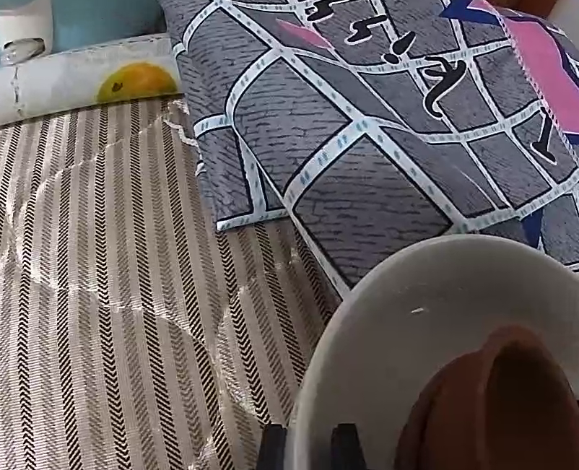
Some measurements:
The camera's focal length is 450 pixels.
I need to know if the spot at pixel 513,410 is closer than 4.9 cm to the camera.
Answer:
Nope.
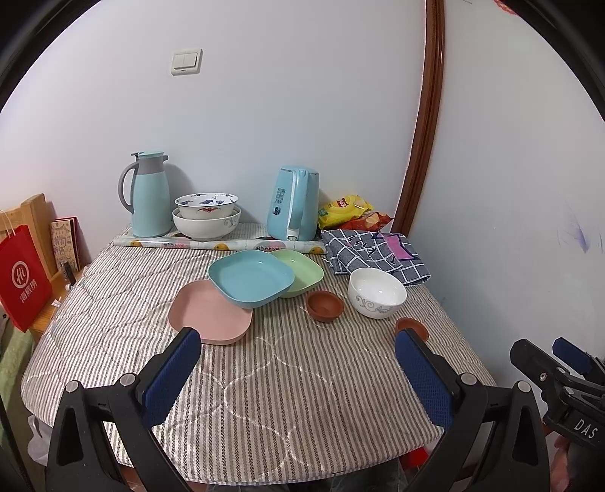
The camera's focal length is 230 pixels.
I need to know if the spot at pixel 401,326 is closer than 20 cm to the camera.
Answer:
Nope.
